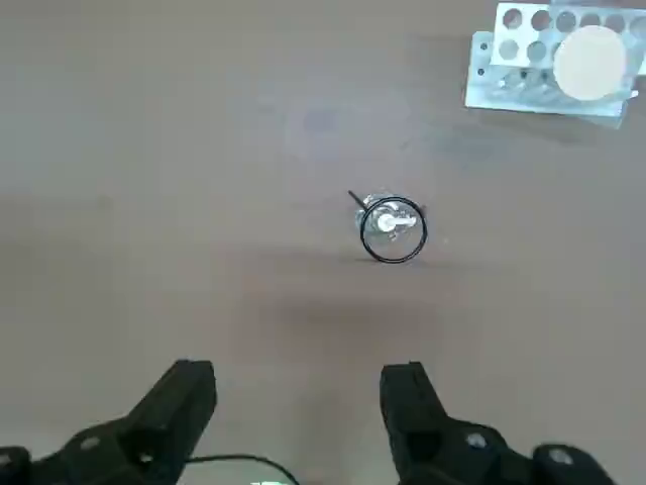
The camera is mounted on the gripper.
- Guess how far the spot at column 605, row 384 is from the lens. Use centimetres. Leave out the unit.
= 62.6
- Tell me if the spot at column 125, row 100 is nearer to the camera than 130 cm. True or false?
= true
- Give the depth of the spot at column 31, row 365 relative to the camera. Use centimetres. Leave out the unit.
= 65.4
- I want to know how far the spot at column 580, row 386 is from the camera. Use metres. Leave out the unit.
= 0.628
